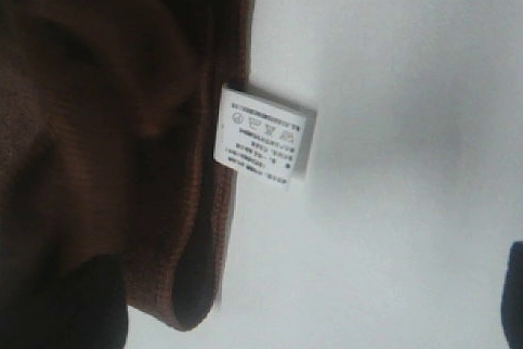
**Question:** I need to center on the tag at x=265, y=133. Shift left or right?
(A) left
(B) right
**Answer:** A

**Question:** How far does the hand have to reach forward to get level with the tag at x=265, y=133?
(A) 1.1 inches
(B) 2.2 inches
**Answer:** B

